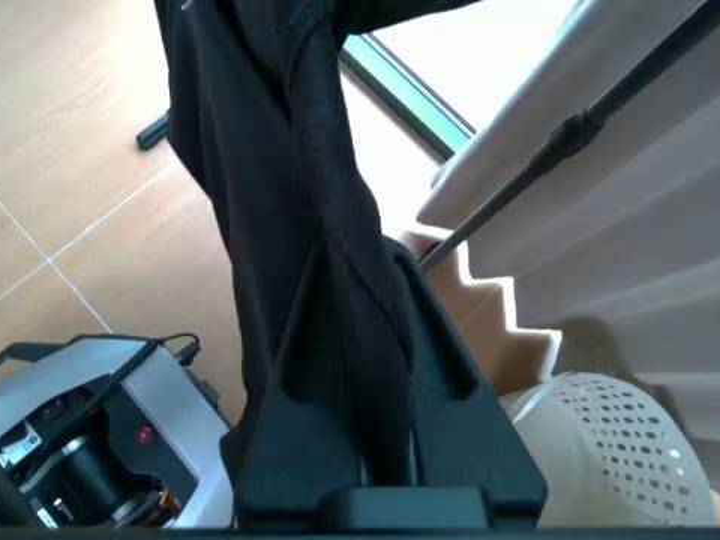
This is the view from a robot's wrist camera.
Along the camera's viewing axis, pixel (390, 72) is 133.0 centimetres out.
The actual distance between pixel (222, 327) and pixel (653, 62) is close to 103.2 centimetres.
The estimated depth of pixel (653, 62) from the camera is 37.7 centimetres.
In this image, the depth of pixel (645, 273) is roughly 82.3 centimetres.
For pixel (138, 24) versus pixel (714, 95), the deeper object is pixel (138, 24).
